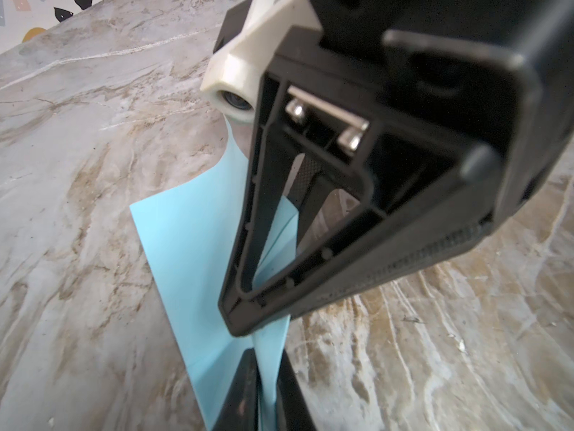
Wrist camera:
[INFO] fingertips to the light blue paper @ <188, 219>: Left 1.9 inches / up 0.8 inches / forward 3.2 inches
